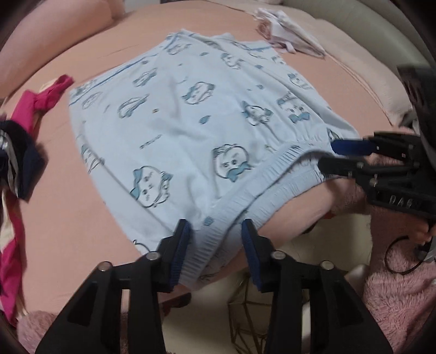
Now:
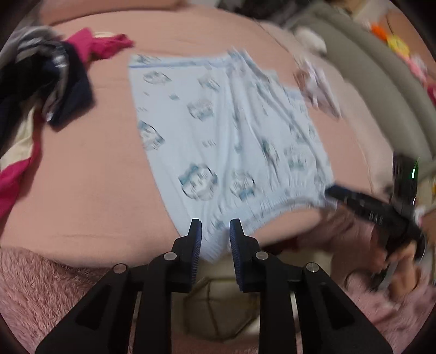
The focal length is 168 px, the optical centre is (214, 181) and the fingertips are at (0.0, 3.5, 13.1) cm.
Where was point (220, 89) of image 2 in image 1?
[157, 75]
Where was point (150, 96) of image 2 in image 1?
[87, 121]
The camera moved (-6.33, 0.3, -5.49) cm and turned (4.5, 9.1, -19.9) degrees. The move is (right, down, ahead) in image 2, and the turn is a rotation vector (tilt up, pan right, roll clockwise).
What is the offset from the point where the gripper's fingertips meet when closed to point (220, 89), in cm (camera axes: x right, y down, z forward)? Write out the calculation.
Match in image 1: (157, 75)
Lens distortion: large, but it has little effect on this depth
With the camera's turn undone = (157, 75) rotated by (-4.5, -9.1, 19.9) degrees = (168, 70)
Parallax in x = 168 - 220 = -52 px
Pixels from centre = 168 - 214 = -46 px
Depth = (focal length · move right - pixels from centre · move ahead) / parallax = (168 · (-6.33) - (-46) · (-5.49)) / (-52) = (-1063.44 - 252.54) / (-52) = -1315.98 / (-52) = 25.3 cm
Right of the camera ≈ 0.9 cm
Down from the camera ≈ -15.6 cm
Offset = (right, down, depth) - fingertips = (0.9, -15.6, 25.3) - (0.0, 3.5, 13.1) = (0.9, -19.1, 12.2) cm
Is that point where the fingertips would close? no
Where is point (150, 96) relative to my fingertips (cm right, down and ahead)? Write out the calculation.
Match in image 1: (87, 121)
Lens distortion: too large to triangulate
Estimated depth ≈ 19.2 cm
Right of the camera ≈ -8.7 cm
Down from the camera ≈ -11.4 cm
Offset = (right, down, depth) - fingertips = (-8.7, -11.4, 19.2) - (0.0, 3.5, 13.1) = (-8.7, -14.9, 6.1) cm
Is that point where the fingertips would close? no
